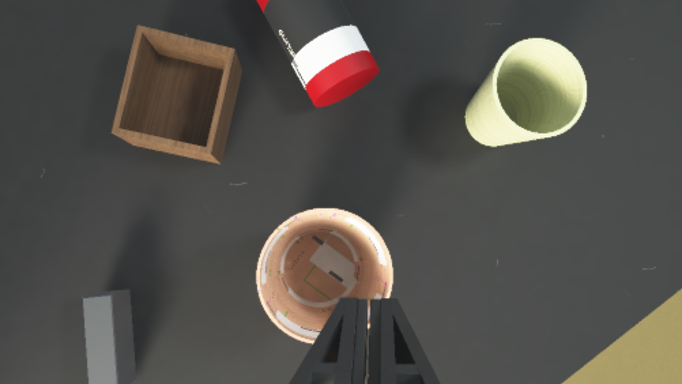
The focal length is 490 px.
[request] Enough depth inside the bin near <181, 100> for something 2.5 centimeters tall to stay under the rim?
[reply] yes
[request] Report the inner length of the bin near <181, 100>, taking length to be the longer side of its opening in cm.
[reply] 7.3
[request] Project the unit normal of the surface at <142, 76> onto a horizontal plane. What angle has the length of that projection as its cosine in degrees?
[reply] 0
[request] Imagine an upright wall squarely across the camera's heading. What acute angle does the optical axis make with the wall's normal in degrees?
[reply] 83
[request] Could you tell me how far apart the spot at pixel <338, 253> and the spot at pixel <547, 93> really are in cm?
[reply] 21.7
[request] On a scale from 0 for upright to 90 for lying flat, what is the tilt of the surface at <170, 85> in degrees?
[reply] 90
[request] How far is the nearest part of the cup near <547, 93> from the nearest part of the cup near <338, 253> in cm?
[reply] 12.6
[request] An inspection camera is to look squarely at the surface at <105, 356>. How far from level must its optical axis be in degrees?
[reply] 90
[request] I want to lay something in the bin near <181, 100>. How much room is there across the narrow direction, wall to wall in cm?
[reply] 6.2
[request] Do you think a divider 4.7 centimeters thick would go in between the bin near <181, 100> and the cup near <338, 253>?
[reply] yes
